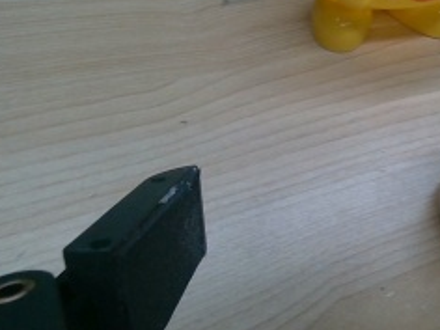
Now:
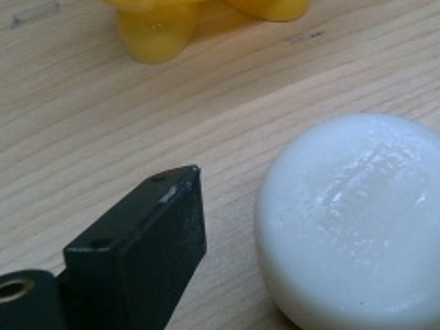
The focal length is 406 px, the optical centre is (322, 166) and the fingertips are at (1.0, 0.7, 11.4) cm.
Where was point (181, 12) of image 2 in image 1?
[367, 16]
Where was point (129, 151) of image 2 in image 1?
[323, 115]
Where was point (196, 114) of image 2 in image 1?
[374, 97]
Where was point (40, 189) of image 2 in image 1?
[254, 131]
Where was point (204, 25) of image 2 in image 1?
[374, 30]
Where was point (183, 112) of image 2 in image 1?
[363, 94]
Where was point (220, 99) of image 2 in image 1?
[392, 89]
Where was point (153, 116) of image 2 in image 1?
[339, 92]
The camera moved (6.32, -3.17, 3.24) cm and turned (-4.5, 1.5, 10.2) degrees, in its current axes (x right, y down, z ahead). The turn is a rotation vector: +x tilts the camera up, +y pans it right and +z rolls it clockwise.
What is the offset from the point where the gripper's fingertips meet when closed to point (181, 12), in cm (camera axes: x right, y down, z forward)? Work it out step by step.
In image 1: (367, 16)
Lens distortion: small
Corrected for the turn = (367, 16) rotated by (4.5, -1.5, -10.2) degrees = (327, -26)
Disparity in x = 327 - 181 = 146 px
Pixels from centre = 327 - 322 = 5 px
Depth = (focal length · move right - pixels from centre · move ahead) / disparity = (406 · 6.32 - 5 · 3.24) / 146 = (2565.92 - 16.2) / 146 = 2549.72 / 146 = 17.5 cm
Right of the camera = (x - centre x) · depth / focal length = (181 - 322) · 17.5 / 406 = -6.1 cm
Down from the camera = (y - centre y) · depth / focal length = (12 - 166) · 17.5 / 406 = -6.6 cm
Offset = (right, down, depth) - fingertips = (-6.1, -6.6, 17.5) - (1.0, 0.7, 11.4) = (-7.1, -7.3, 6.1) cm
Would closing now pinch that exact spot? no
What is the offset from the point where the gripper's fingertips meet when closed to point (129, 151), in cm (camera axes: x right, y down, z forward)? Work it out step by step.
In image 1: (323, 115)
Lens distortion: small
Corrected for the turn = (323, 115) rotated by (4.5, -1.5, -10.2) degrees = (300, 84)
Disparity in x = 300 - 129 = 171 px
Pixels from centre = 300 - 322 = -22 px
Depth = (focal length · move right - pixels from centre · move ahead) / disparity = (406 · 6.32 - (-22) · 3.24) / 171 = (2565.92 - (-71.28)) / 171 = 2637.2 / 171 = 15.4 cm
Right of the camera = (x - centre x) · depth / focal length = (129 - 322) · 15.4 / 406 = -7.3 cm
Down from the camera = (y - centre y) · depth / focal length = (151 - 166) · 15.4 / 406 = -0.6 cm
Offset = (right, down, depth) - fingertips = (-7.3, -0.6, 15.4) - (1.0, 0.7, 11.4) = (-8.3, -1.3, 4.0) cm
Would closing now pinch that exact spot? no
